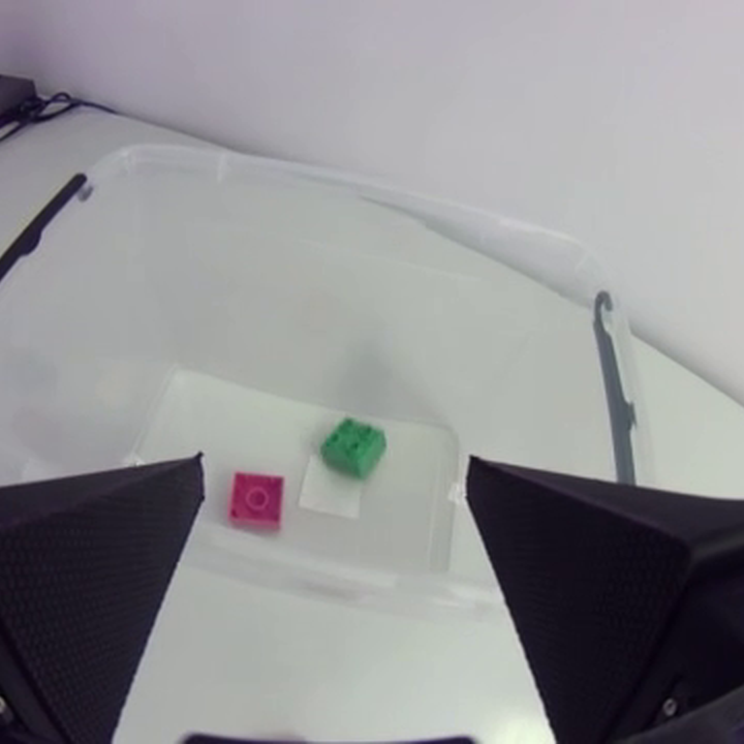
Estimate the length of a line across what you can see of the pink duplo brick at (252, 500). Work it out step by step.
Actual size ≈ 3.3 cm
Edges: (230, 498), (282, 503)
Apparent size = √((282 - 230)² + (503 - 498)²) = 52 px
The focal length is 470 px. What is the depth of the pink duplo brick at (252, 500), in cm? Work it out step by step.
Depth = focal length · actual size / apparent size = 470 · 3.3 / 52 = 29.8 cm
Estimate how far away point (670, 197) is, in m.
0.341
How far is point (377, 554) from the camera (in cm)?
28.5
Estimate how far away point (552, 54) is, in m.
0.317
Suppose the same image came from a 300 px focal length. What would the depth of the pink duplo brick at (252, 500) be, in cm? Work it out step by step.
Depth = focal length · actual size / apparent size = 300 · 3.3 / 52 = 19.0 cm
